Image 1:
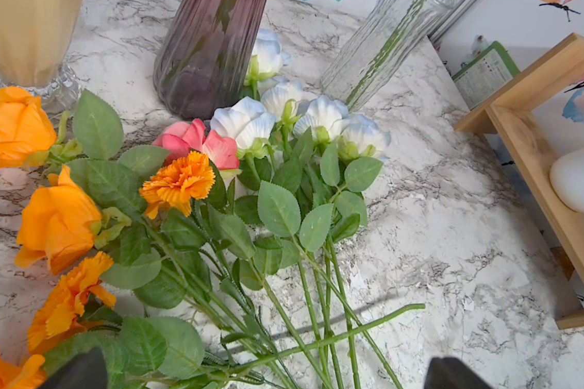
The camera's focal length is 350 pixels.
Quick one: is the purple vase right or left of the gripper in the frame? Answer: Left.
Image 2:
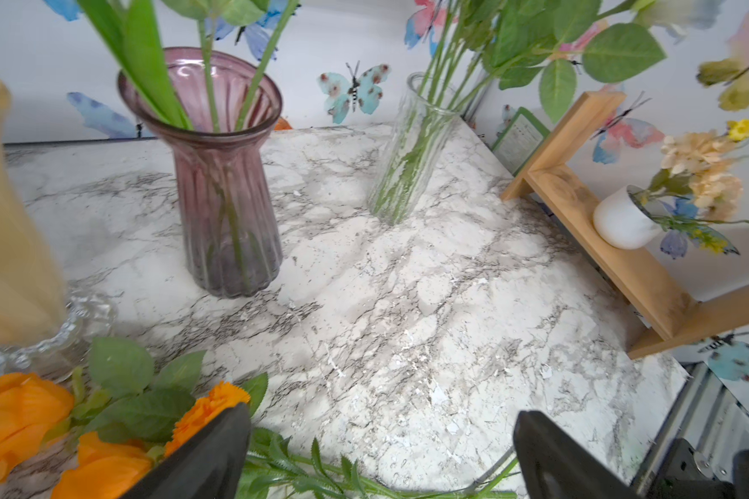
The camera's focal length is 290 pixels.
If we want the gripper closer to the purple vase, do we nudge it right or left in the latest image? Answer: Left.
